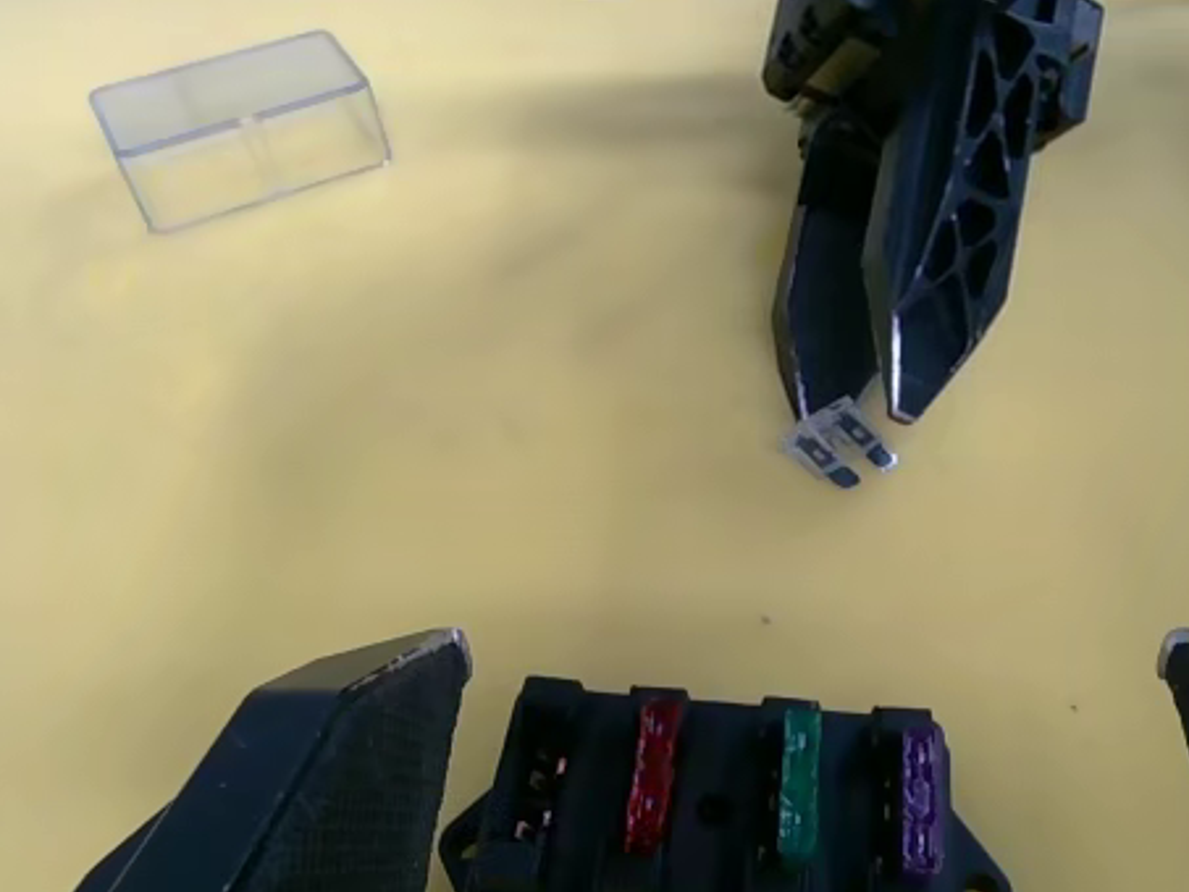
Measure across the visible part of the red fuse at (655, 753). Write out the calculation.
Physical size ≈ 2.0 cm
Edges: (641, 854), (664, 693)
Size in the image = √((664 - 641)² + (854 - 693)²) = 163 px
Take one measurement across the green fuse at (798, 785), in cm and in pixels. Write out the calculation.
Physical size ≈ 2.0 cm
Edges: (796, 864), (801, 707)
Size in the image = √((801 - 796)² + (864 - 707)²) = 157 px
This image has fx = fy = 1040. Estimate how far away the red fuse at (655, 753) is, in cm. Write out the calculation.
Distance from the camera = focal length · physical size / size in the image = 1040 · 2.0 / 163 = 12.8 cm
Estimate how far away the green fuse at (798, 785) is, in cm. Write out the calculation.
Distance from the camera = focal length · physical size / size in the image = 1040 · 2.0 / 157 = 13.2 cm
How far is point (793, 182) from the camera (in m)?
0.259
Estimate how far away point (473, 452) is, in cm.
20.6
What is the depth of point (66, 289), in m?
0.244
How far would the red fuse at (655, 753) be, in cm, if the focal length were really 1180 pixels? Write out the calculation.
Distance from the camera = focal length · physical size / size in the image = 1180 · 2.0 / 163 = 14.5 cm
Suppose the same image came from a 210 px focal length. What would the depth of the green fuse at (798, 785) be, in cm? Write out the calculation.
Distance from the camera = focal length · physical size / size in the image = 210 · 2.0 / 157 = 2.7 cm
